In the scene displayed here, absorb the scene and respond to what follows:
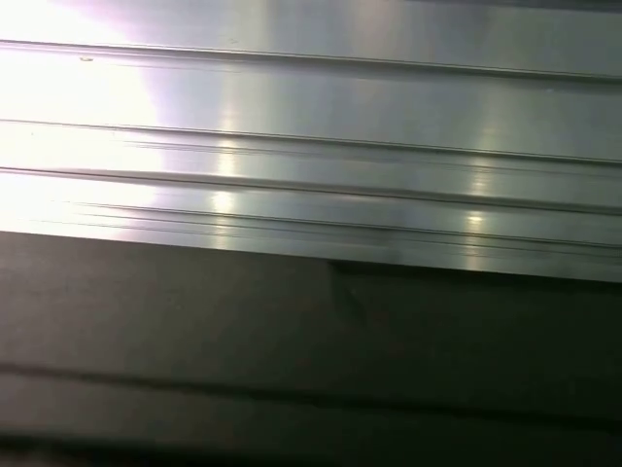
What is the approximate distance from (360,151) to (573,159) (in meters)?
0.11

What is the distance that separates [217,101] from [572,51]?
0.17 metres

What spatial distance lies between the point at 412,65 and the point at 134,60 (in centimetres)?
13.6

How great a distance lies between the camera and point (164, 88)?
19.0 centimetres

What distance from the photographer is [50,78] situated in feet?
0.63

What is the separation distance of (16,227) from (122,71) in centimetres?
11.9

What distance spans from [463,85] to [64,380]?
22.6cm

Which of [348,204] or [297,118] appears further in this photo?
[348,204]

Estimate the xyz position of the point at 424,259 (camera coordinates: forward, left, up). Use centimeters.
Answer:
(20.6, -6.2, -1.0)

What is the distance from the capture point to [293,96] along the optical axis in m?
0.19

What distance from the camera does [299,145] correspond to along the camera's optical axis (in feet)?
0.65

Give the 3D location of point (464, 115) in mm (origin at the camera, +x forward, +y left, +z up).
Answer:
(189, -76, 62)

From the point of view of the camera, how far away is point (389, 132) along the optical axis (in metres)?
0.20

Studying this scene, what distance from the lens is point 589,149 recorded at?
194 mm

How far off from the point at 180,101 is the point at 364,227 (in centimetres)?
11.9

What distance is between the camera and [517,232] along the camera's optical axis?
0.22 meters

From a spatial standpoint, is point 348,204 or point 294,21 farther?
point 348,204

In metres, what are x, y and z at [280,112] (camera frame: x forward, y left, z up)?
(0.192, 0.014, 0.064)

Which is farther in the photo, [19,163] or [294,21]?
[19,163]

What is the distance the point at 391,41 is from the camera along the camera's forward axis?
0.18m

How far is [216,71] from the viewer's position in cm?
18.7
